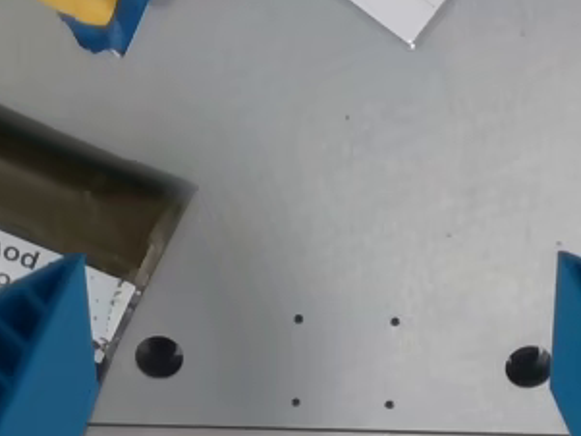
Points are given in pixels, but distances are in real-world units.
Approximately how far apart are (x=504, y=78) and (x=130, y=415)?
0.191 m

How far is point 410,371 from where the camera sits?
442mm

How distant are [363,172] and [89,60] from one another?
0.101 m

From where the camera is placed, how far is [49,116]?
1.333ft

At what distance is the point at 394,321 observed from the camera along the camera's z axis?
43.4cm

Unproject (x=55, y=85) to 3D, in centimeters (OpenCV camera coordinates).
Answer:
(-8.0, -4.5, 40.2)

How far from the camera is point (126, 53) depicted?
0.397 metres

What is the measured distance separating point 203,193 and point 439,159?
0.276 ft

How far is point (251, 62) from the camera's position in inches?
15.66

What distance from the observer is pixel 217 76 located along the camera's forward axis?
0.400 m

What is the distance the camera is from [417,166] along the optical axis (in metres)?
0.411

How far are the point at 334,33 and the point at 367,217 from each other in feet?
0.221

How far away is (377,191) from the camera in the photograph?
414 millimetres

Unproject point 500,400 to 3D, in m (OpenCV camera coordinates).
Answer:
(0.081, 0.070, 0.446)

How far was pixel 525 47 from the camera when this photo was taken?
0.394 meters

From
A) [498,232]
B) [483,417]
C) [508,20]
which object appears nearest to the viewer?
[508,20]

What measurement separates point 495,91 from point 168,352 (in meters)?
0.155

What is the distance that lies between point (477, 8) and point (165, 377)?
0.589 ft

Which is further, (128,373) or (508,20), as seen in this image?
(128,373)

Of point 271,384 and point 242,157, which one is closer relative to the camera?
point 242,157

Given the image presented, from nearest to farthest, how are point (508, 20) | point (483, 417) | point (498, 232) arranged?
point (508, 20) → point (498, 232) → point (483, 417)

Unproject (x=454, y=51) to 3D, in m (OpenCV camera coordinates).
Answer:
(0.055, -0.056, 0.395)

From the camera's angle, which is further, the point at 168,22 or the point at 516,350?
the point at 516,350
